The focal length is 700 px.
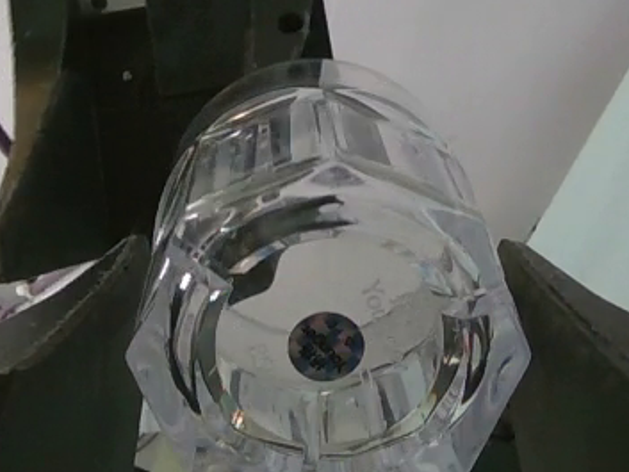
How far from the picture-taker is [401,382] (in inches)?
4.84

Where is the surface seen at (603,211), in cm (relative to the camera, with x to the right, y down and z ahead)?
(26.4, -2.3, 62.7)

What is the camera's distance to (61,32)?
216 millimetres

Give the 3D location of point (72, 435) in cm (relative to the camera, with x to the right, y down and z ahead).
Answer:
(-3.1, 2.5, 9.2)

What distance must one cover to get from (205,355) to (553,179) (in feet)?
2.48

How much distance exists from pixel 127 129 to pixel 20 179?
0.07 meters

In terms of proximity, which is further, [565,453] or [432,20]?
[432,20]

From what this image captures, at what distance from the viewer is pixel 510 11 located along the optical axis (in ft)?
2.33

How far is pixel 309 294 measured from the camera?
0.12 metres

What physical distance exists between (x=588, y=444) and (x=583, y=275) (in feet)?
1.90

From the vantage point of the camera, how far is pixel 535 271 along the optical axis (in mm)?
118

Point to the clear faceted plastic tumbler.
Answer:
(326,328)

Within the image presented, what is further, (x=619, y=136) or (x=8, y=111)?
(x=8, y=111)

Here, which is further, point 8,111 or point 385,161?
point 8,111

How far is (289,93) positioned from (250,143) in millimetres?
26

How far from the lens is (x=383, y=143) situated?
133mm

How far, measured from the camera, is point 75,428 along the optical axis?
0.307 ft

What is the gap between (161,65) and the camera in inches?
9.14
